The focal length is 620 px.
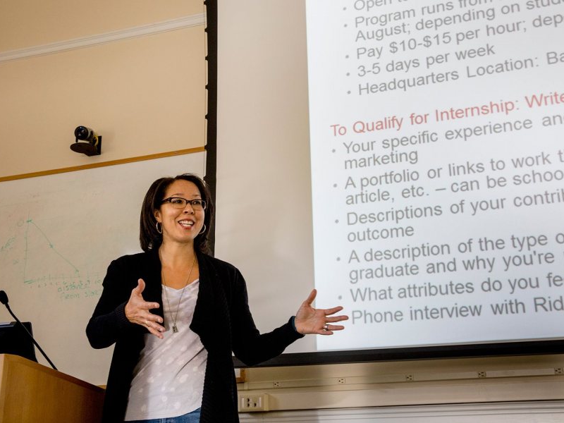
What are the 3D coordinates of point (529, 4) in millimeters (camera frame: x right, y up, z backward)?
(939, 787, -2333)

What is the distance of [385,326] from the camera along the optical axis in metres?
2.17

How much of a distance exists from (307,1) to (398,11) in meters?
0.42

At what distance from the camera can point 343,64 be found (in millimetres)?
2538

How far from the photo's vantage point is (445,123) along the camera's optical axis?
7.54 ft

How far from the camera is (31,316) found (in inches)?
121

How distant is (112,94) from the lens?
334 cm

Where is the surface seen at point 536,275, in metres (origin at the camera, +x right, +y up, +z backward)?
(0.85, -0.21, -2.04)

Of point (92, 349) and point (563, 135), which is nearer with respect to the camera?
point (563, 135)

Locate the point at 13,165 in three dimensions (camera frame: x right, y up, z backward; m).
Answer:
(-1.46, 0.25, -3.42)

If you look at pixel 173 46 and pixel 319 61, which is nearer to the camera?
pixel 319 61

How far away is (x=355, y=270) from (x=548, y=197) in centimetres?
71

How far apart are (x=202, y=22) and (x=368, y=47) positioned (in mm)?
1131

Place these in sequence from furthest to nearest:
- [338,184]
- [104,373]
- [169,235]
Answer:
[104,373]
[338,184]
[169,235]

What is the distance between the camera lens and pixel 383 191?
230cm

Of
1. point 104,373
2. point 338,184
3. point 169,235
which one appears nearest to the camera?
point 169,235

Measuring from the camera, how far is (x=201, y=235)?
6.80 feet

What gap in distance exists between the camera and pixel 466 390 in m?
2.19

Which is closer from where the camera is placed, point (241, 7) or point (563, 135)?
point (563, 135)

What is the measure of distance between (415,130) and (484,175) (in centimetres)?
31

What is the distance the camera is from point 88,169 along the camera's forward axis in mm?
3237

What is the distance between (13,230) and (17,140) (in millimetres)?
528

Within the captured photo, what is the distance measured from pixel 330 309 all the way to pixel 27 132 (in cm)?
232
